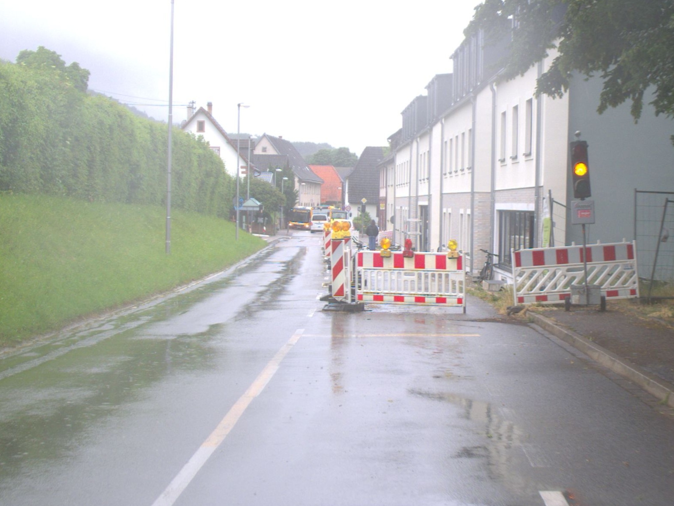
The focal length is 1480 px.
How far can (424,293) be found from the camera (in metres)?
26.3

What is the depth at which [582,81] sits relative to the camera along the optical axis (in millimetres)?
27077

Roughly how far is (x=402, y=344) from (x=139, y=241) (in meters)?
12.5

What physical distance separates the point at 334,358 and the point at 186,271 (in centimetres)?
1304

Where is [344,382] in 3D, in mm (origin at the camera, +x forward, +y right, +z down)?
(26934, 135, 2343)

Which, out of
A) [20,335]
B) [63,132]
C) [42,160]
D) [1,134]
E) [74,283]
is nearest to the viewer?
[20,335]

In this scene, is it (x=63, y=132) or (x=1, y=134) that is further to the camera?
(x=63, y=132)

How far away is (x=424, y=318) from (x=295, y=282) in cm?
248

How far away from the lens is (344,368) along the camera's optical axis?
88.5ft

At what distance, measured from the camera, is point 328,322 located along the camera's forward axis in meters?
26.8

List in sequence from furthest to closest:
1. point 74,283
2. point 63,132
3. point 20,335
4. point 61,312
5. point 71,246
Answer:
point 63,132, point 71,246, point 74,283, point 61,312, point 20,335

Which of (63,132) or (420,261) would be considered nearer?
(420,261)

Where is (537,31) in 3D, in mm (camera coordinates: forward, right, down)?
(24371, 3310, -3631)

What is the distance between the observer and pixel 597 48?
2327cm

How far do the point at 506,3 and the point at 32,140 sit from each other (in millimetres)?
15413

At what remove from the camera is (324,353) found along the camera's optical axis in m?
27.1

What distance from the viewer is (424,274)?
86.3ft

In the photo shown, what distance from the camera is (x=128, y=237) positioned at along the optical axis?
3653cm

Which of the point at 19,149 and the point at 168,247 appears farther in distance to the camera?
the point at 168,247

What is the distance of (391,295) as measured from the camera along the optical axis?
2662cm

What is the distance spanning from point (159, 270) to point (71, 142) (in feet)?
30.4

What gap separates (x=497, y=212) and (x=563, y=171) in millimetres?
14678

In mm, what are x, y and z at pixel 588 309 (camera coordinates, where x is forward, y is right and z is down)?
(23746, 4048, 898)
